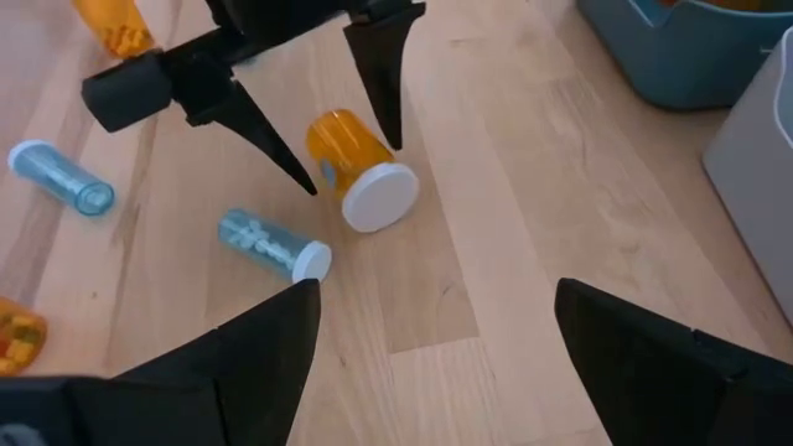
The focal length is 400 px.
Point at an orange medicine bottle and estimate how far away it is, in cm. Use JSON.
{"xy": [373, 181], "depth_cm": 20.5}
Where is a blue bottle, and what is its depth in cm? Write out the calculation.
Location: (40, 165)
Opposite edges: (15, 147), (110, 206)
Span in pixels = √((110 - 15)² + (206 - 147)²) = 112 px
Real span ≈ 6.5 cm
Distance = focal length × real span / span in pixels = 400 × 6.5 / 112 = 23.2 cm
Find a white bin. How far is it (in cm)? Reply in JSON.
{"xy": [750, 150], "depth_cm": 22.0}
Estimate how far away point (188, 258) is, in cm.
23.1
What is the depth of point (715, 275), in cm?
22.1
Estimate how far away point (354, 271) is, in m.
0.226
